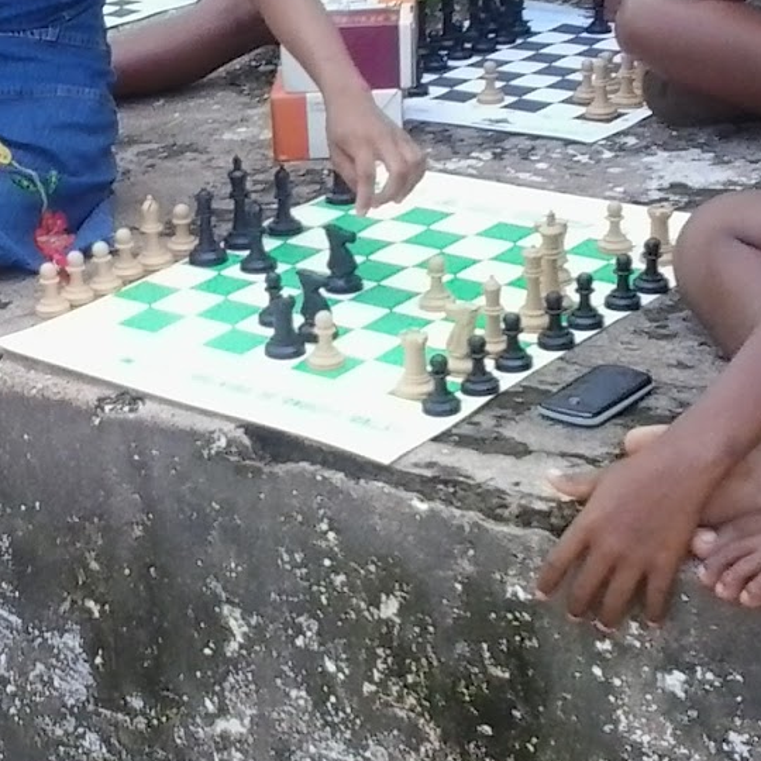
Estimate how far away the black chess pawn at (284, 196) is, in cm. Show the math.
Edges: (283, 165), (283, 237)
Real size across the line of sight ≈ 11.4 cm
Apparent size = 237 - 165 = 72 px
Focal length ≈ 1990 px
Distance = focal length × real size / apparent size = 1990 × 11.4 / 72 = 315.1 cm
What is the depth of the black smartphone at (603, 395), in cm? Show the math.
Edges: (555, 422), (642, 370)
Real size across the line of sight ≈ 12.1 cm
Apparent size = √((642 - 555)² + (422 - 370)²) = 101 px
Distance = focal length × real size / apparent size = 1990 × 12.1 / 101 = 238.4 cm
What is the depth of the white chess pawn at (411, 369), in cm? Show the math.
Edges: (421, 329), (408, 400)
Real size across the line of sight ≈ 8.8 cm
Apparent size = √((421 - 408)² + (400 - 329)²) = 72 px
Distance = focal length × real size / apparent size = 1990 × 8.8 / 72 = 243.2 cm
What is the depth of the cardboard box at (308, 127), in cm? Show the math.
Edges: (270, 117), (402, 126)
Real size across the line of sight ≈ 23.6 cm
Apparent size = √((402 - 270)² + (126 - 117)²) = 132 px
Distance = focal length × real size / apparent size = 1990 × 23.6 / 132 = 355.8 cm
